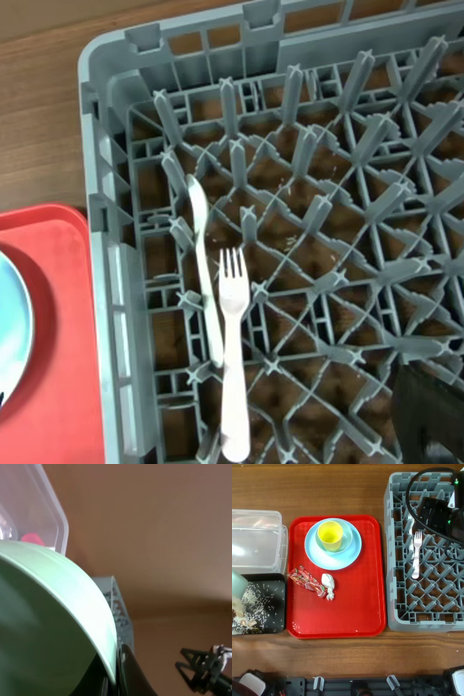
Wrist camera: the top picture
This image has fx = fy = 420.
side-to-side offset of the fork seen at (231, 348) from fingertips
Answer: 30 millimetres to the right
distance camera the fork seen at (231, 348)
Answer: about 323 millimetres
